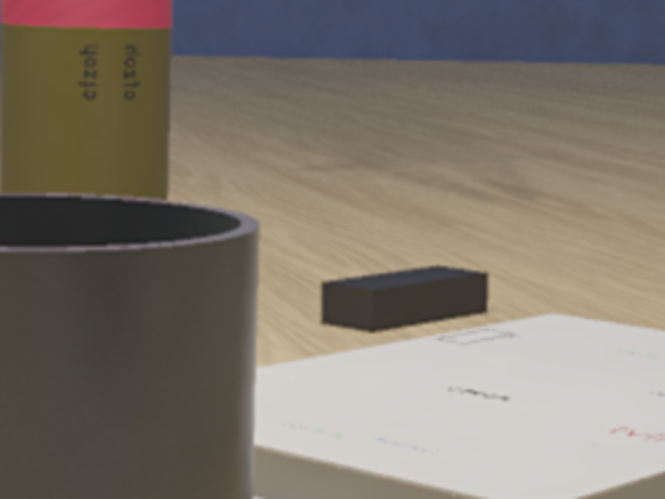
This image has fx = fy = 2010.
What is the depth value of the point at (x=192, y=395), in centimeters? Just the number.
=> 31.3
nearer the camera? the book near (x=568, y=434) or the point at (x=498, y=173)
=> book near (x=568, y=434)
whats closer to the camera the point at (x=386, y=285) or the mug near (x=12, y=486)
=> mug near (x=12, y=486)
